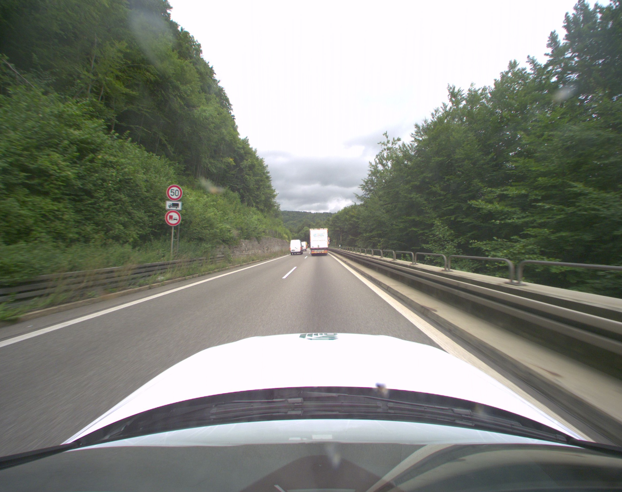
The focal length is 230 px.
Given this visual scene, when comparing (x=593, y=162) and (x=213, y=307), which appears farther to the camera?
(x=593, y=162)

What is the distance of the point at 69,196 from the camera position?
328 inches

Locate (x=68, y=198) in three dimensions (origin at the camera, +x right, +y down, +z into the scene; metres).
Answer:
(-8.25, -1.52, 7.76)

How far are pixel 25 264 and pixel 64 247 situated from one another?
96.3 inches

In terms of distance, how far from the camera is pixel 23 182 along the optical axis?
670 cm

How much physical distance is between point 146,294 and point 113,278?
112 cm

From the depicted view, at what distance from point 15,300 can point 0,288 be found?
1.20ft

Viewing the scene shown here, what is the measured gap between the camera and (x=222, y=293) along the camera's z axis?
7511 mm

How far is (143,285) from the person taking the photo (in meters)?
8.43

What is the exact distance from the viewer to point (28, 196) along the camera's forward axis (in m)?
6.93

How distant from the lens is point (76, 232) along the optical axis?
805cm

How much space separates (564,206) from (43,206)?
19321 mm

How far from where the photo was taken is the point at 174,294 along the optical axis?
7707 mm

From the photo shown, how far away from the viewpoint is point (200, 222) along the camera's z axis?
48.0 feet

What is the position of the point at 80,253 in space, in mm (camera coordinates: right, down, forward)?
(-6868, 241, 6788)

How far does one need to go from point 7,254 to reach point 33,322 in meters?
1.64

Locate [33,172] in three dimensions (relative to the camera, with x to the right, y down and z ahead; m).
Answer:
(-8.55, -2.15, 7.06)

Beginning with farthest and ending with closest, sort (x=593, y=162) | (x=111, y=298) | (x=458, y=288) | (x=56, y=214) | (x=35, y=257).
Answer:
(x=593, y=162) > (x=56, y=214) > (x=111, y=298) > (x=35, y=257) > (x=458, y=288)

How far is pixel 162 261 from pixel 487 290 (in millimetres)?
11715

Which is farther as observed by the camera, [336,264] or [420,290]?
[336,264]

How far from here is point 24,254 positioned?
539cm

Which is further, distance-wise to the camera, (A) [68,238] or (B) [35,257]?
(A) [68,238]

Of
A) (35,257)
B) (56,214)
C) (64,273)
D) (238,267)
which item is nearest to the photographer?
(35,257)
